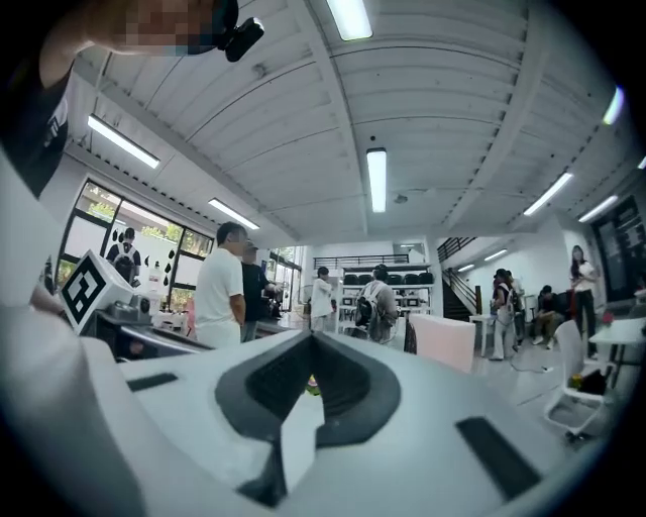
A string stretched from the folder @ x=445, y=340 to point x=366, y=237 would measure 368 cm.
A string stretched from point x=432, y=298 to point x=327, y=122 would measure 346 cm.
A string stretched from point x=254, y=274 to point x=225, y=200 would measure 202 cm.
